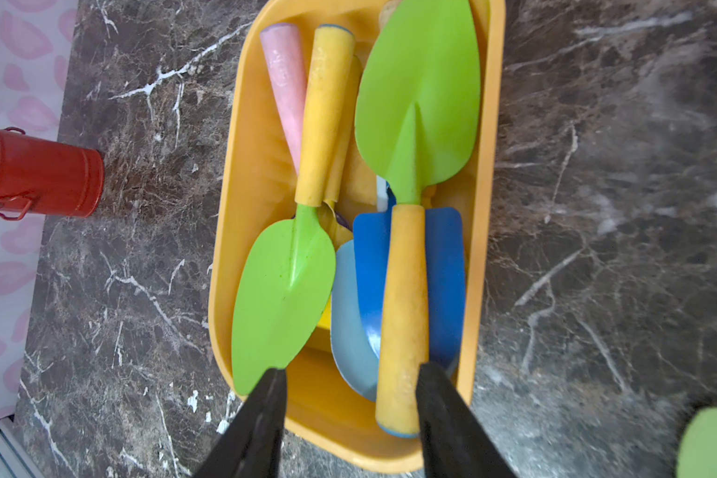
If this photo were flipped top-to-bottom, on which side of centre would the yellow-orange storage box @ (231, 169) be: right or left?
left
Does the yellow-orange storage box @ (231, 169) come after or before the image centre in a right-to-left scan?
after
